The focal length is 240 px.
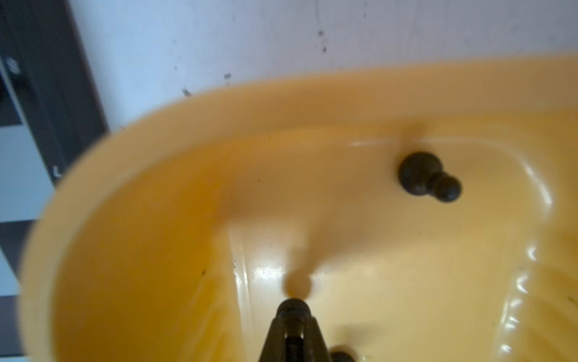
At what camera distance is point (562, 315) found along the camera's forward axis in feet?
0.302

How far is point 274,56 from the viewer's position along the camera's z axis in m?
0.089

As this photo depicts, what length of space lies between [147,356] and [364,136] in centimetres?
9.3

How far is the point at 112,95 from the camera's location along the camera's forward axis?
95 mm

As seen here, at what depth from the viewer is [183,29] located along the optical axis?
0.289 ft

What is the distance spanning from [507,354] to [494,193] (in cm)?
8.2

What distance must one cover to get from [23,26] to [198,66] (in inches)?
1.92

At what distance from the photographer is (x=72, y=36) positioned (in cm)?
8.8

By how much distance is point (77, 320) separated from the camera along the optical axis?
1.81 inches

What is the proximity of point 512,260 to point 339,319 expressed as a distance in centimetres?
8.0

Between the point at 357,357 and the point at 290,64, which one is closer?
the point at 290,64

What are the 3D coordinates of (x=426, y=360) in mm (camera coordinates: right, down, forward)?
(71, 87, 120)

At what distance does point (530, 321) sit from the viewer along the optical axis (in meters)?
0.104

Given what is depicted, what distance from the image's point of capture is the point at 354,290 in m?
0.110

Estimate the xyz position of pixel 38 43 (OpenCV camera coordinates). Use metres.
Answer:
(-0.077, -0.039, 0.078)

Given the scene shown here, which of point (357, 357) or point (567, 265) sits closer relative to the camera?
point (567, 265)

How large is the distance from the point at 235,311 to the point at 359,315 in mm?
60

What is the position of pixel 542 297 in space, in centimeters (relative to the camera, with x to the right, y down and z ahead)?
(10.8, 4.6, 9.8)

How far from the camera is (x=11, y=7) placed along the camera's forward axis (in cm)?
7.5

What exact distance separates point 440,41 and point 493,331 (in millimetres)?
125
